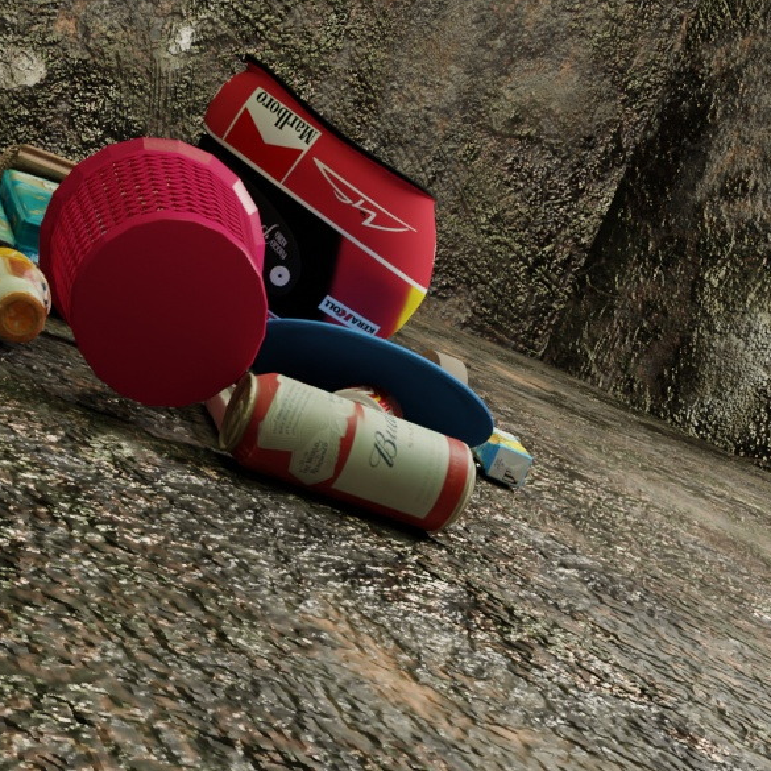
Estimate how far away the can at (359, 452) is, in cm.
81.8
